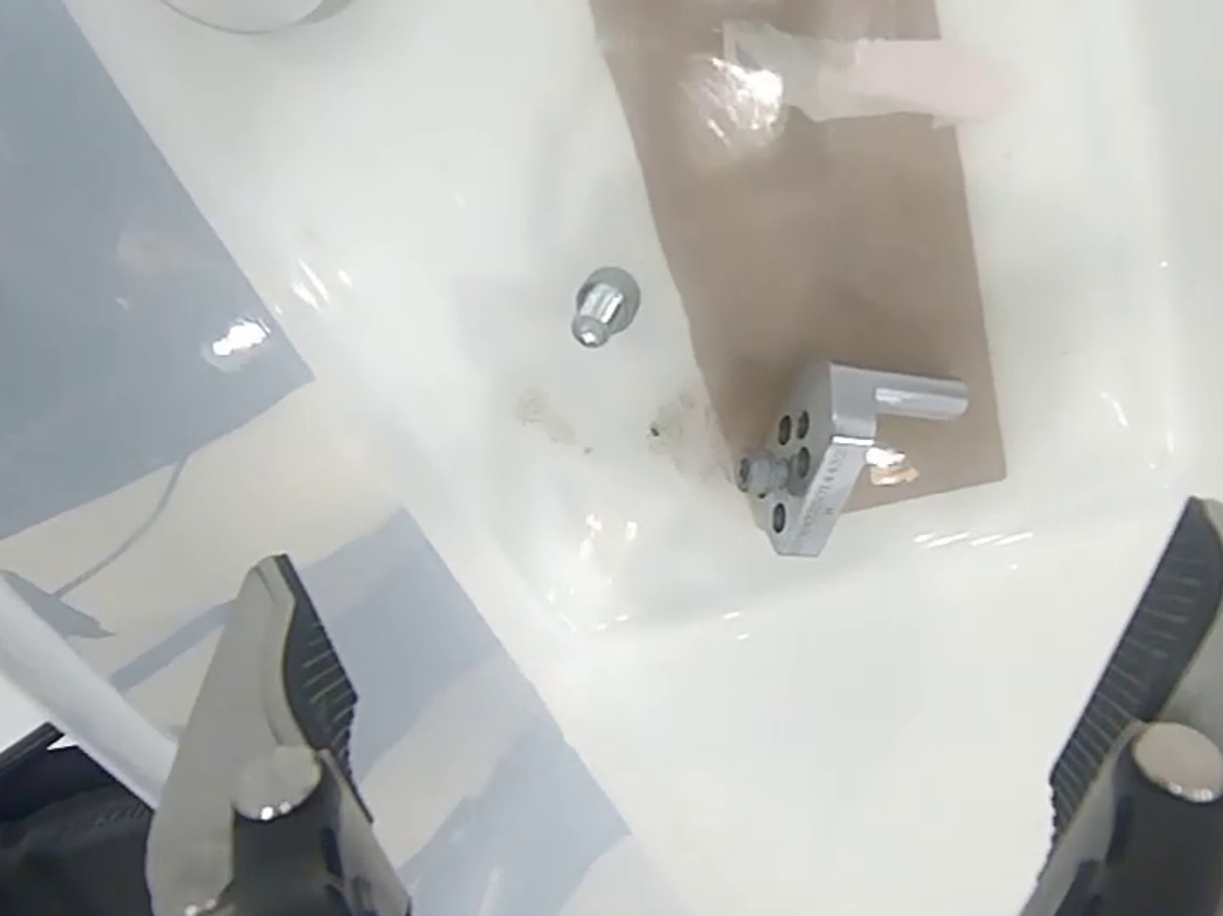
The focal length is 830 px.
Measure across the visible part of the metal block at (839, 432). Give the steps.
Actual size ~ 4.6 cm
Opposite edges: (755, 516), (899, 374)
Size in the image = sqrt((899 - 755)**2 + (516 - 374)**2) = 202 px
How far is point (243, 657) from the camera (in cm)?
9.9
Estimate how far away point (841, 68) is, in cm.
15.1
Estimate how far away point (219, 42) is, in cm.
15.0
